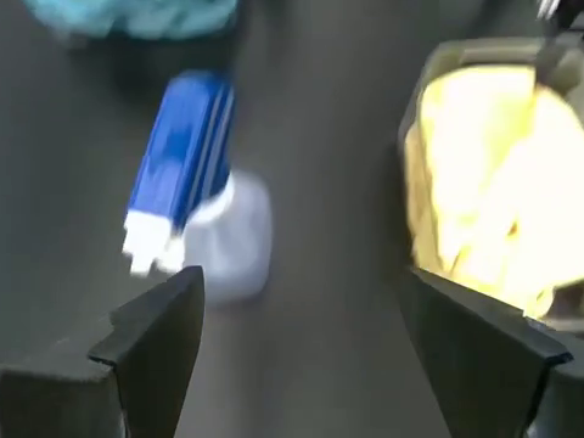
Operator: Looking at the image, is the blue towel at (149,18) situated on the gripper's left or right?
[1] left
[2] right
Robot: [1]
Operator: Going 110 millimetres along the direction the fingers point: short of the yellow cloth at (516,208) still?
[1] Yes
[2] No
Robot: [1]
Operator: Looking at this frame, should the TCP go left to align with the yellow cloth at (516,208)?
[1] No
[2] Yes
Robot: [1]
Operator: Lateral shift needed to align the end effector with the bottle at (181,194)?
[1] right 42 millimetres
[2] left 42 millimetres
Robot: [2]
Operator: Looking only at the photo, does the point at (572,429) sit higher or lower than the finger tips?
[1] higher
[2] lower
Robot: [2]
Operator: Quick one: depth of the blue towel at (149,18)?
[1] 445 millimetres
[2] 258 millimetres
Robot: [1]
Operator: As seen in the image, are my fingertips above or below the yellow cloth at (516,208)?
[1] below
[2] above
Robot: [1]
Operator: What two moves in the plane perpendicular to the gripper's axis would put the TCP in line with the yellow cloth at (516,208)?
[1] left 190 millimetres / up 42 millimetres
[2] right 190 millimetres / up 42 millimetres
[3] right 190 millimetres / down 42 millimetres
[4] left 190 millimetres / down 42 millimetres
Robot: [3]
